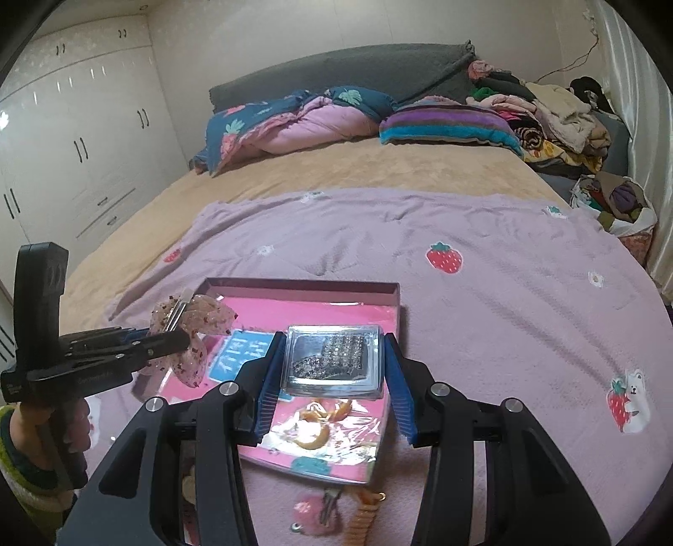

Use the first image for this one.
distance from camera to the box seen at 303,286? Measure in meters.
Around 0.349 m.
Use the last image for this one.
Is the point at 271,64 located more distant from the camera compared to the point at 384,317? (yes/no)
Yes.
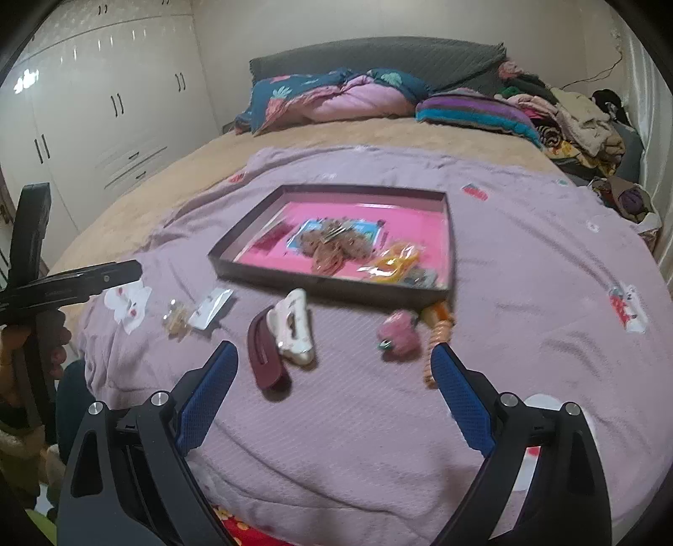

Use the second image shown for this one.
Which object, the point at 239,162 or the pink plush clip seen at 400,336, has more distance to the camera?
The point at 239,162.
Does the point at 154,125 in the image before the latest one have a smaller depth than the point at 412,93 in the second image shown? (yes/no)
No.
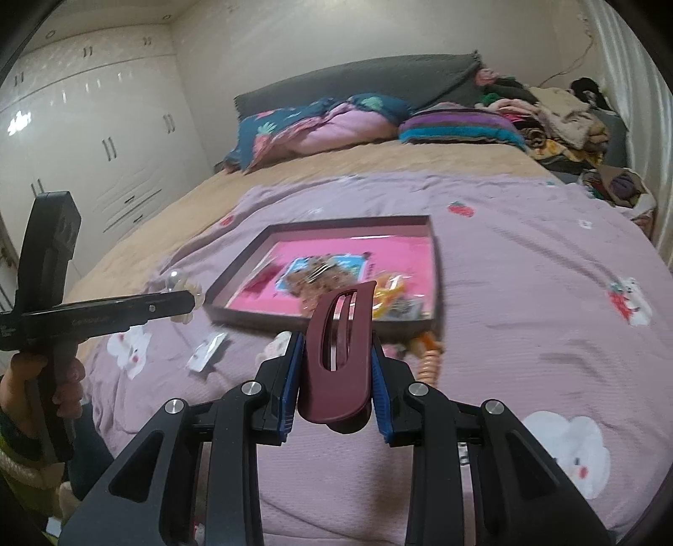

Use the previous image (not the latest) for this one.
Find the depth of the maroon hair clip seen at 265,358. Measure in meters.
Around 0.217 m.
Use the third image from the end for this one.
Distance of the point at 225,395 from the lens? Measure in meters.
Around 0.070 m.
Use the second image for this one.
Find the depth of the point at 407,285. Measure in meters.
Around 0.239 m.
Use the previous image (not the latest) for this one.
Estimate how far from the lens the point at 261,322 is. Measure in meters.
Around 0.244 m.
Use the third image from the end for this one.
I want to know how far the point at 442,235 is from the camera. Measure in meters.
Around 0.416 m.
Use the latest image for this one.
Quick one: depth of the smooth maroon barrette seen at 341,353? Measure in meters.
Around 0.103 m.
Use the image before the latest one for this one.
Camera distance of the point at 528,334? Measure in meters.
Around 0.207 m.
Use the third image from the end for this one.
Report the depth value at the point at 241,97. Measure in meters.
Around 1.682 m.
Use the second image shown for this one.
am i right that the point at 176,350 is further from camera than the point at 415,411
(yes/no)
Yes.
